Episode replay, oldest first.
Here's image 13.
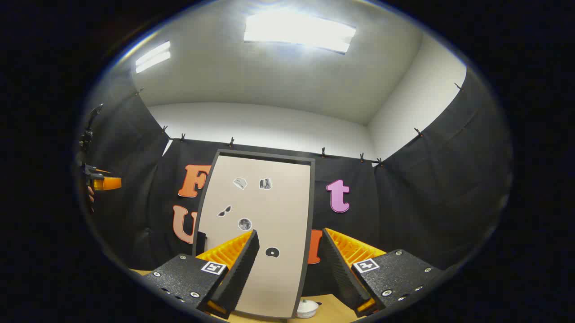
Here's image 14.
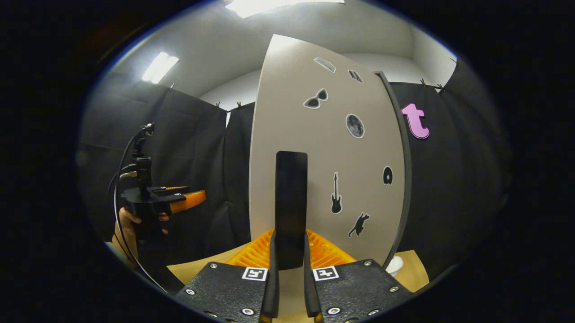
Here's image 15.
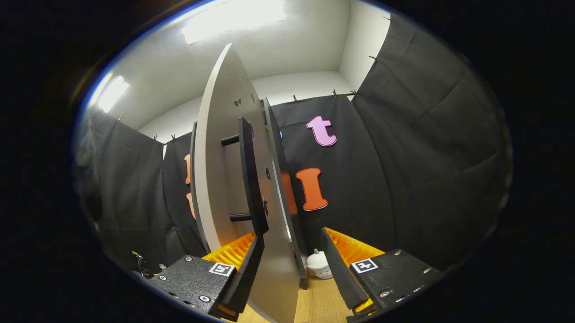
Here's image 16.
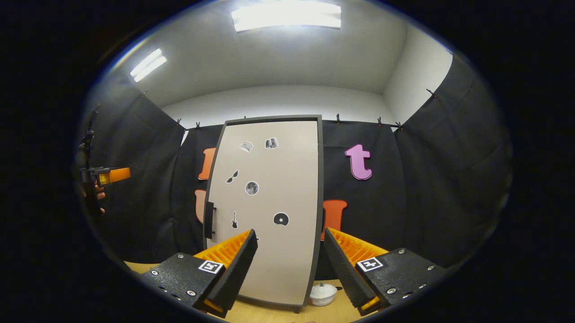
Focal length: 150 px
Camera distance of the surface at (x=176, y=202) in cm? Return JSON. {"answer_cm": 75.7}
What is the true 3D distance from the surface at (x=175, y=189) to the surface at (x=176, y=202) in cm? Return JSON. {"answer_cm": 10.7}
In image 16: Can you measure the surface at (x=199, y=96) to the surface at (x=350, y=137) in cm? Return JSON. {"answer_cm": 229.6}
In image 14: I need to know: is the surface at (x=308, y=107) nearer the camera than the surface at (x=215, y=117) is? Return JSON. {"answer": true}
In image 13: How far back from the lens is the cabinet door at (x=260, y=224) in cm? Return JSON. {"answer_cm": 44.7}
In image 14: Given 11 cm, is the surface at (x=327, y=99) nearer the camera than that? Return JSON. {"answer": false}
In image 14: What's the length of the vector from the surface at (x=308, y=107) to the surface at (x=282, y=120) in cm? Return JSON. {"answer_cm": 4.2}
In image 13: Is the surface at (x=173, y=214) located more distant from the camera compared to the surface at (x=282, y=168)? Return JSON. {"answer": true}
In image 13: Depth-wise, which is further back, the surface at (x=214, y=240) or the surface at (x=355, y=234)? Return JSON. {"answer": "surface at (x=355, y=234)"}
